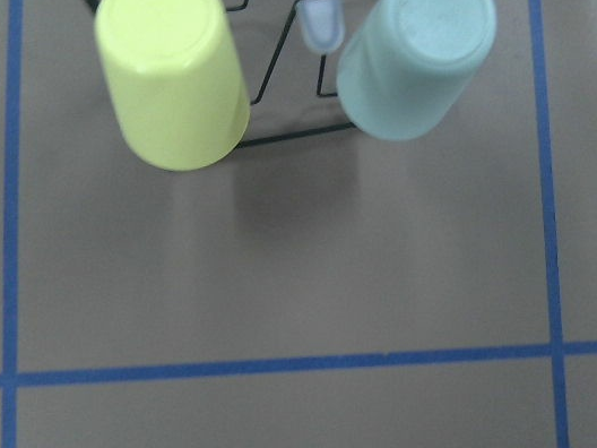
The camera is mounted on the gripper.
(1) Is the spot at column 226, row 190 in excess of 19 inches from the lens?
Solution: No.
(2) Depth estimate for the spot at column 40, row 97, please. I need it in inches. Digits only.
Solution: 12.1
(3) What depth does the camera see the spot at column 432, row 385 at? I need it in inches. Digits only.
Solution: 12.1
